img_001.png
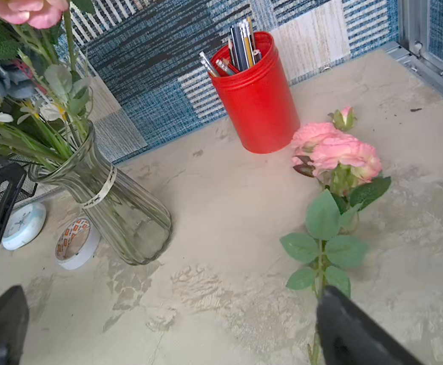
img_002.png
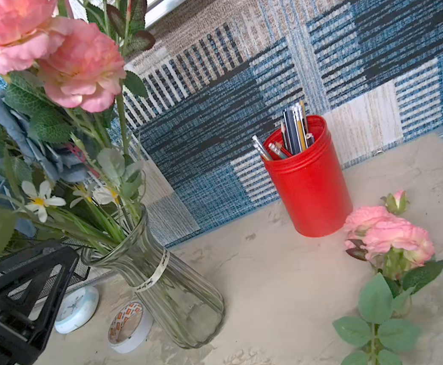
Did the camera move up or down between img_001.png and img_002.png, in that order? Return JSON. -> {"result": "up"}
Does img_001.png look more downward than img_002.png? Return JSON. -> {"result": "yes"}
